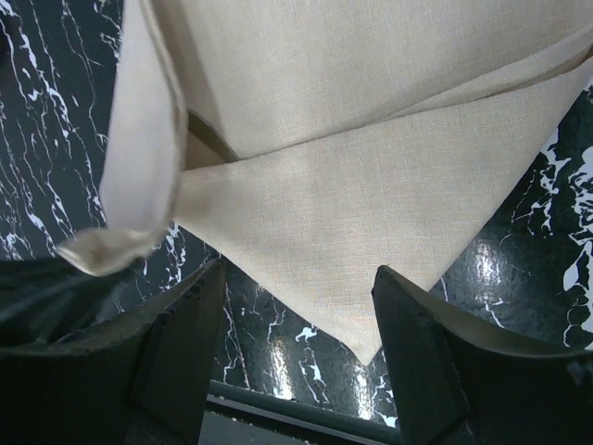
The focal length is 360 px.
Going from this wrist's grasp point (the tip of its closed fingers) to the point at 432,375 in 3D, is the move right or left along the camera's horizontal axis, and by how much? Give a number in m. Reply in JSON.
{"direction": "right", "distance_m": 0.032}

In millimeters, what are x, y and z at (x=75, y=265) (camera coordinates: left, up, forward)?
(117, -20, 187)

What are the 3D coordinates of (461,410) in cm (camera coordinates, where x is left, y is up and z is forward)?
(-3.1, -3.5, 6.8)

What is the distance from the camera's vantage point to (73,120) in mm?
338

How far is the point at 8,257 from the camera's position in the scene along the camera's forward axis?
488 millimetres

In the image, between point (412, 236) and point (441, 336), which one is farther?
point (412, 236)

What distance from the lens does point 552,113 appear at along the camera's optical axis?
0.17 metres

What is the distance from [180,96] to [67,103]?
0.18 meters

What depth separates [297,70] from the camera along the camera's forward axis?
225 millimetres

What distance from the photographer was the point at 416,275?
0.736 feet

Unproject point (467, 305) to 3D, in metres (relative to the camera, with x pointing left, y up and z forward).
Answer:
(-0.106, -0.050, 0.229)

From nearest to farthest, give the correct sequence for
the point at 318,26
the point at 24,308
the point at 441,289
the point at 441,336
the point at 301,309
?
1. the point at 441,336
2. the point at 24,308
3. the point at 318,26
4. the point at 441,289
5. the point at 301,309

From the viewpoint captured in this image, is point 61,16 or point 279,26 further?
point 61,16

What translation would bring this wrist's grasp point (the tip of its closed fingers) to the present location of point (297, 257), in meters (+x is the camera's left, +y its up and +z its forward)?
(0.000, -0.002, 0.105)

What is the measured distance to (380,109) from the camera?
0.697 feet

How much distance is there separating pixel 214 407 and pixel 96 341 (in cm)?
36.8

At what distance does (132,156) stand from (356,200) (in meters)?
0.16

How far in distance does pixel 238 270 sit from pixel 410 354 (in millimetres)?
224

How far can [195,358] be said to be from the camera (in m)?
0.11

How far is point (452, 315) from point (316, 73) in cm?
17.7

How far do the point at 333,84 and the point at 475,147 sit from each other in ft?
0.30

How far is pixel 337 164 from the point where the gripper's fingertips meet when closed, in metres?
0.10

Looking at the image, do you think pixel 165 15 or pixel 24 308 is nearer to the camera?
pixel 24 308

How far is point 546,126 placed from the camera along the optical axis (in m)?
0.17

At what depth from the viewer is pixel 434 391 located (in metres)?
0.08

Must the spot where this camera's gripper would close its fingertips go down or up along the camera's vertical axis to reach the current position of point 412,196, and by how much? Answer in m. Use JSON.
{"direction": "up", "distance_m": 0.037}

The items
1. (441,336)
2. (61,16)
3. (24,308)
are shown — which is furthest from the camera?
(61,16)
